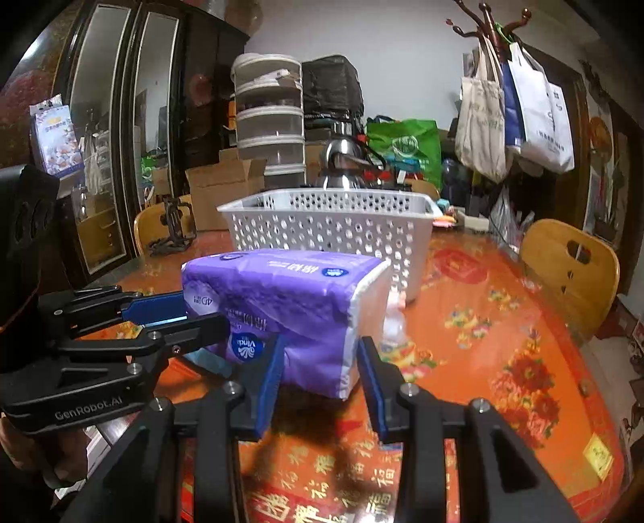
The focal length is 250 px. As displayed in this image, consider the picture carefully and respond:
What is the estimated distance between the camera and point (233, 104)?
1146 mm

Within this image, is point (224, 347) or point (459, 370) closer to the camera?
point (224, 347)

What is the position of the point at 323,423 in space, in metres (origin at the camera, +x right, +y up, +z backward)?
(0.004, -0.117, -0.173)

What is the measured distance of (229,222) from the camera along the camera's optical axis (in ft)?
1.093

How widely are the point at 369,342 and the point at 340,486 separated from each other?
0.372 feet

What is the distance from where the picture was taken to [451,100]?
1087mm

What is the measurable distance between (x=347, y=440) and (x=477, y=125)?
99.7cm

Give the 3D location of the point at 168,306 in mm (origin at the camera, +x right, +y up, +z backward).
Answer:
(-104, -21, -148)

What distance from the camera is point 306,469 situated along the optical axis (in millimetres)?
135

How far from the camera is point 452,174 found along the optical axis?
1.050m

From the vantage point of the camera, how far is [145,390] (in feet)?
0.239

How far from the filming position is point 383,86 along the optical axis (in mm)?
1171

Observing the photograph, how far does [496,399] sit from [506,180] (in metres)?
0.935

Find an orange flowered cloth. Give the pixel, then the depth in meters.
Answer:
(503,346), 0.222 meters

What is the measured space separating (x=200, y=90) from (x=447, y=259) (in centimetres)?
141.3

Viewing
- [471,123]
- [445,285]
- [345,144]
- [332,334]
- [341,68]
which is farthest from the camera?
[341,68]

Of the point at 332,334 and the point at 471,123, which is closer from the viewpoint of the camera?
the point at 332,334

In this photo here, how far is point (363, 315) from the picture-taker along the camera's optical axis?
0.351 feet
